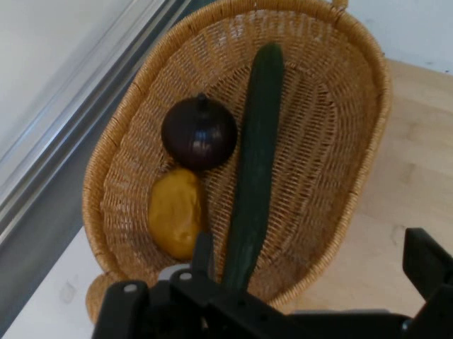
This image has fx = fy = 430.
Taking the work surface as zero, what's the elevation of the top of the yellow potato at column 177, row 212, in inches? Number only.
2.8
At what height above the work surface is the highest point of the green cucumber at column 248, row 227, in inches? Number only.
3.5
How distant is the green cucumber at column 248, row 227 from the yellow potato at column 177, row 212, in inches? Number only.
3.1
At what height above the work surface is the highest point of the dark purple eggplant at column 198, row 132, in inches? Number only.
4.0
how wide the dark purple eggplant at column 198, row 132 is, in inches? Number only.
3.1
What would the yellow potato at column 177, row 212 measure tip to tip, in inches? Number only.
3.6
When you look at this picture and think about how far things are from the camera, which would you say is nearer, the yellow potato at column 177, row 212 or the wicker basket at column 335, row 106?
yellow potato
